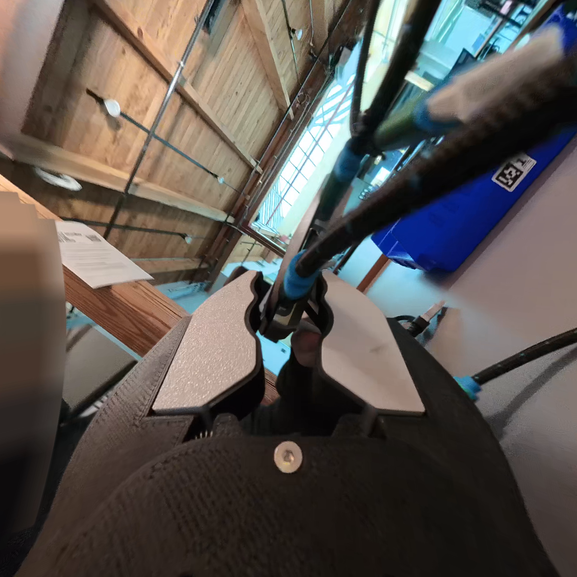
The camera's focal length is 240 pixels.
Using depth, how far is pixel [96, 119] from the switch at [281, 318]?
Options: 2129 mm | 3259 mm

3259 mm

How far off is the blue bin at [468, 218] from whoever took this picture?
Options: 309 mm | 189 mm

309 mm

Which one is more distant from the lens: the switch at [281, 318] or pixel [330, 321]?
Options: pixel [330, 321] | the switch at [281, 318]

the switch at [281, 318]

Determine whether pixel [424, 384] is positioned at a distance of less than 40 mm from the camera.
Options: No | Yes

No

